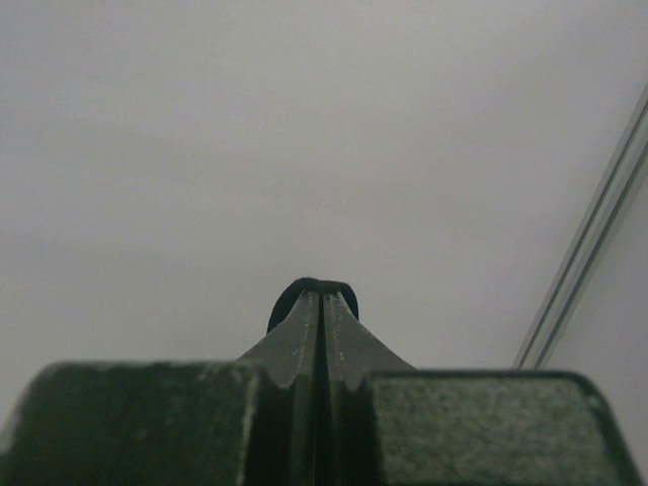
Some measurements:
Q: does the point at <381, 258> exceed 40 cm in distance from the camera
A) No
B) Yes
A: B
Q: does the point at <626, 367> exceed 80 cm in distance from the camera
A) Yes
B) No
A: B
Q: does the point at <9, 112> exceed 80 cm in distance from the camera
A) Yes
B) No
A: B
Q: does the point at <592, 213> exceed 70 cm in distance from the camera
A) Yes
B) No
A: B
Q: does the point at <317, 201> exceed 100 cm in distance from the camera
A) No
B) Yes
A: A
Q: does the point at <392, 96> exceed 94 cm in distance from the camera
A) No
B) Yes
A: A
